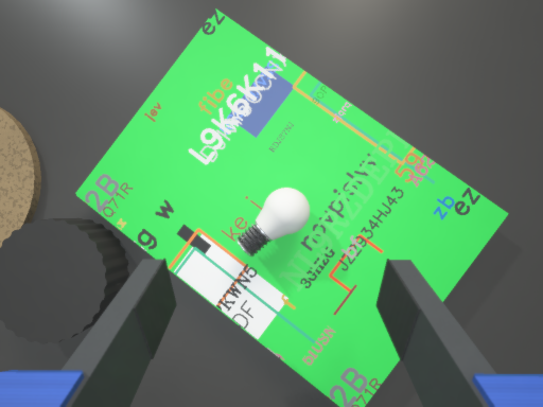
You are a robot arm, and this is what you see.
Operator: The cap at column 58, row 278 is how far from the camera (cm)?
Robot: 12.3
Operator: Work out how far the bulb at column 276, row 219 is from the cap at column 58, row 278. Report lengths in cm.
Robot: 11.1
Operator: For this image, determine the depth of point column 360, row 160. Report lengths in cm.
Robot: 12.3
